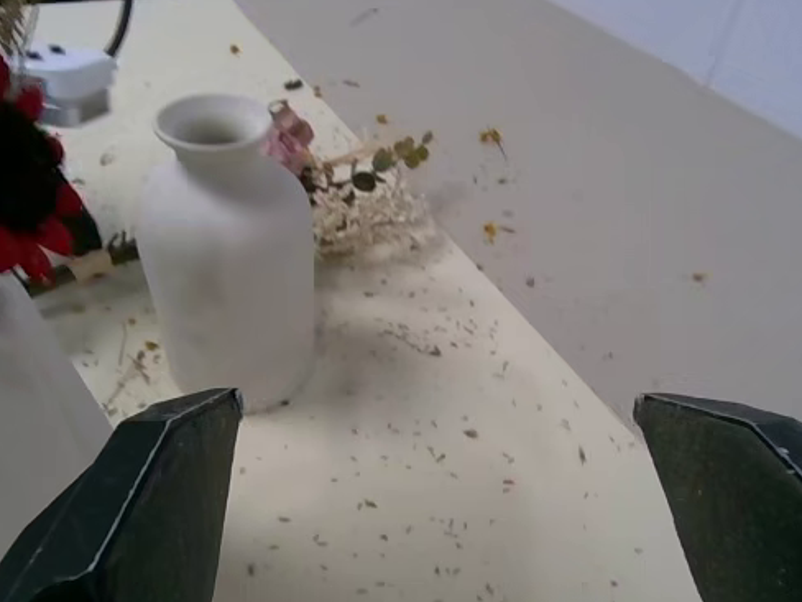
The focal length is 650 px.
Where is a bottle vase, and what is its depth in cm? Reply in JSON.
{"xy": [227, 265], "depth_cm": 26.0}
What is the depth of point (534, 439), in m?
0.335
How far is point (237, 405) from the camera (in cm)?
10.2
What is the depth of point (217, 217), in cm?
25.2
